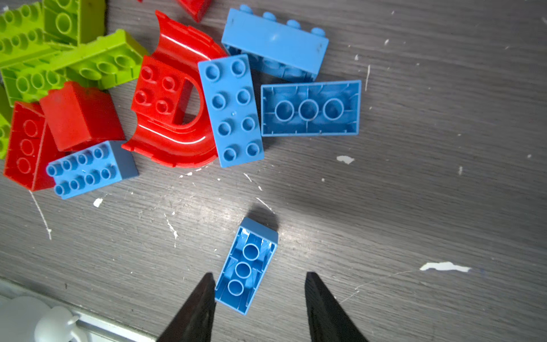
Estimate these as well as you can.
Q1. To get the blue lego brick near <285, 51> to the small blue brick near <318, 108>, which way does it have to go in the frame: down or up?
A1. down

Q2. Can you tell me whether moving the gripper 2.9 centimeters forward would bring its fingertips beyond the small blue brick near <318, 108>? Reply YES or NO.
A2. NO.

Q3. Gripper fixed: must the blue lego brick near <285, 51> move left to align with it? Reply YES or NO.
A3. YES.

